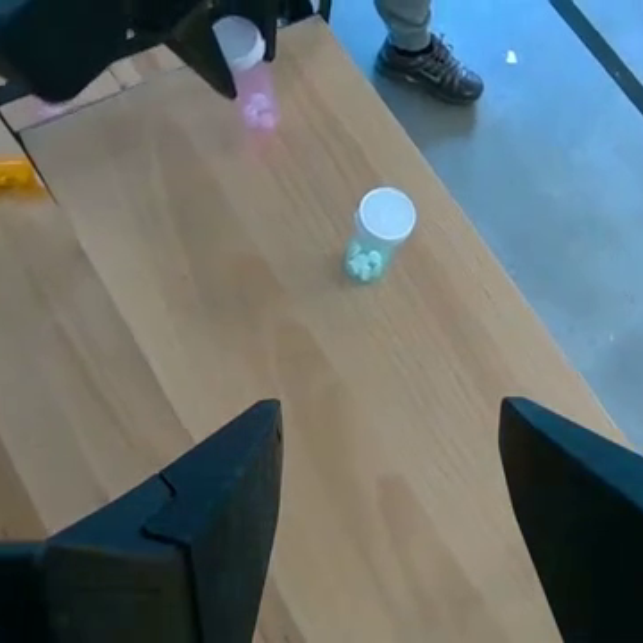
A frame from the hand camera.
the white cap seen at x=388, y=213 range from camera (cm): 26.5
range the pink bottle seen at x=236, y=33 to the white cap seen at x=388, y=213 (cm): 15.3
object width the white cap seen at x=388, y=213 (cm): 2.7
